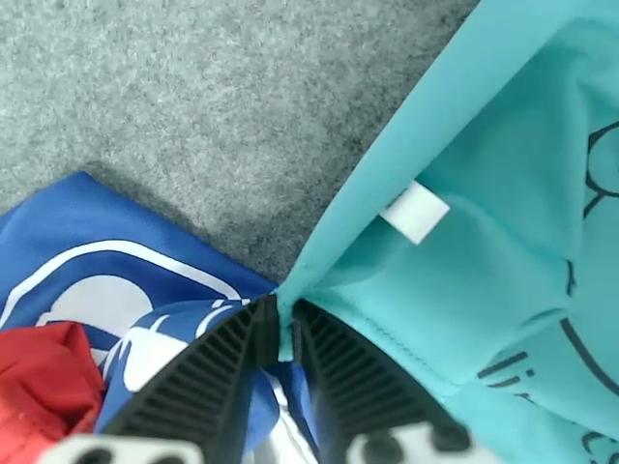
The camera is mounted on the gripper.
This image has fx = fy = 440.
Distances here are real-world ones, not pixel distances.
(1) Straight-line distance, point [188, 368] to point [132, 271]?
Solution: 10 centimetres
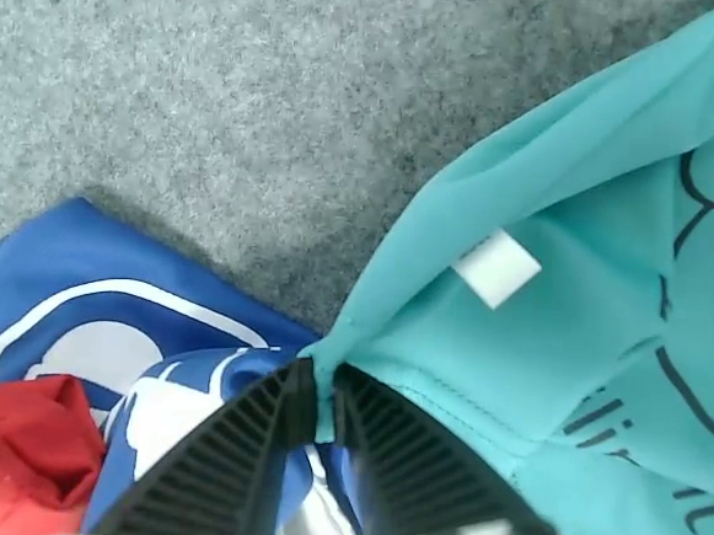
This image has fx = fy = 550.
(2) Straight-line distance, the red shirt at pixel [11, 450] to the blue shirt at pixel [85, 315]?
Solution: 6 centimetres
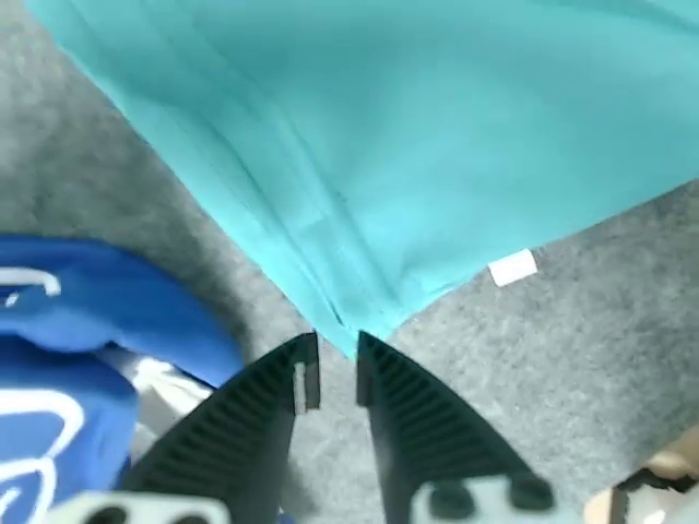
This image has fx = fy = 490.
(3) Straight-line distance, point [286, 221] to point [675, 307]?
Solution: 15 centimetres
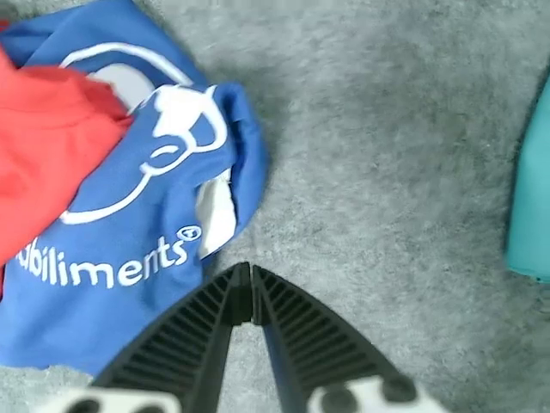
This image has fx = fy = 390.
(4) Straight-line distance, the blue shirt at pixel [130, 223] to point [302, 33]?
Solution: 16 centimetres
